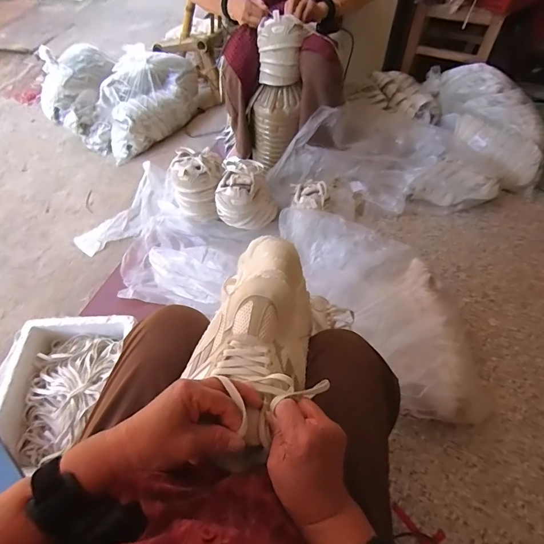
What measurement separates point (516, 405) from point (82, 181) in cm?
163.5

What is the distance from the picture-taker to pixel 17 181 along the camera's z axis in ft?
5.01

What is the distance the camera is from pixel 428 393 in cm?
74.8

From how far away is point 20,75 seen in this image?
200.6 cm

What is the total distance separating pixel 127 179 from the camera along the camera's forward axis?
4.787 ft

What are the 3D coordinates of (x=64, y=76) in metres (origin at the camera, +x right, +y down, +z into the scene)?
(-0.823, -0.778, 1.457)

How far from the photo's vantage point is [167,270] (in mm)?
1001

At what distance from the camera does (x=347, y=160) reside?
1172 millimetres

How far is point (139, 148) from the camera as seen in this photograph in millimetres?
1485

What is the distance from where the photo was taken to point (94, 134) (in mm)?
1525

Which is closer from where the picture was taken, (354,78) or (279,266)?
(279,266)

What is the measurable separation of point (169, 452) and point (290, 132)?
3.445 ft

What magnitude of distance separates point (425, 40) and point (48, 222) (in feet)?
5.44

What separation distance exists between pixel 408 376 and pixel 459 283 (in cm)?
48.4

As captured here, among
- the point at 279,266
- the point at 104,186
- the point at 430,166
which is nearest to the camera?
the point at 279,266

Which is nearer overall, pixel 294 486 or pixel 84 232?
pixel 294 486

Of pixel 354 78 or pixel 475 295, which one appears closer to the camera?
pixel 475 295

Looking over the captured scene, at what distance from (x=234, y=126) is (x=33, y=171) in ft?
3.14

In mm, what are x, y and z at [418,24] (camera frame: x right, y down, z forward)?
(551, -929, 1378)

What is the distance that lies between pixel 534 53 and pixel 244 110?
4.780 feet

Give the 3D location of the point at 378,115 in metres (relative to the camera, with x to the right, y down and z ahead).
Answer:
(0.368, -0.542, 1.272)

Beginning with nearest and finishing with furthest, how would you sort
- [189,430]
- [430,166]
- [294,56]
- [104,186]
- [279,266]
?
[189,430] < [279,266] < [294,56] < [430,166] < [104,186]

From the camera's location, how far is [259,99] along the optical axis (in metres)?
1.11
